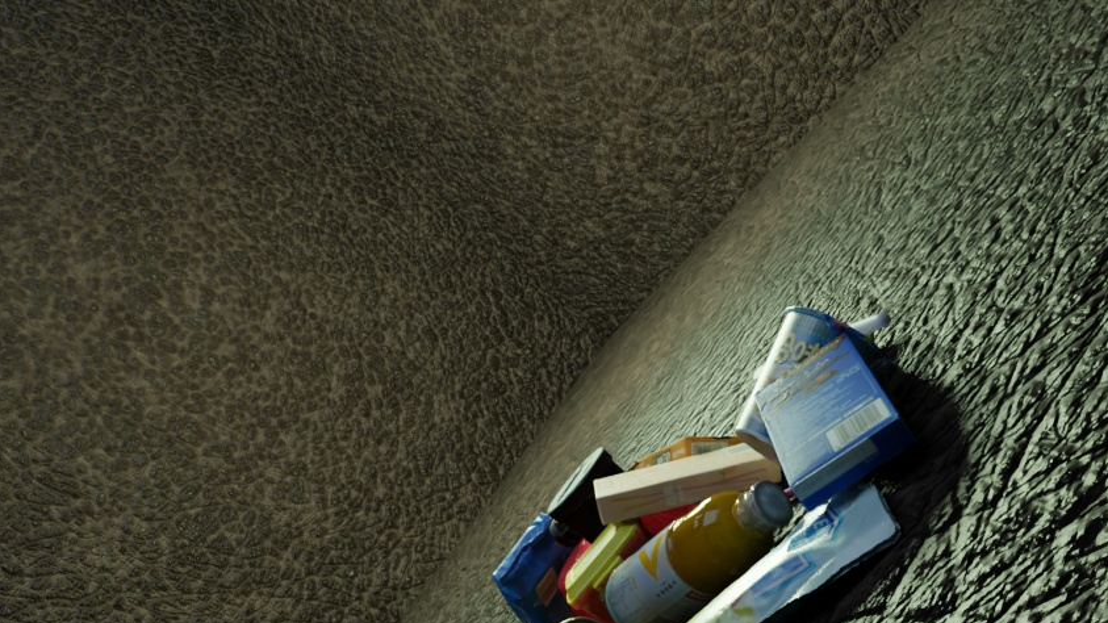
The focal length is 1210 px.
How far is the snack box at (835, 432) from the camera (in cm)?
83.9
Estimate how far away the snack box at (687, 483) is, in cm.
104.7
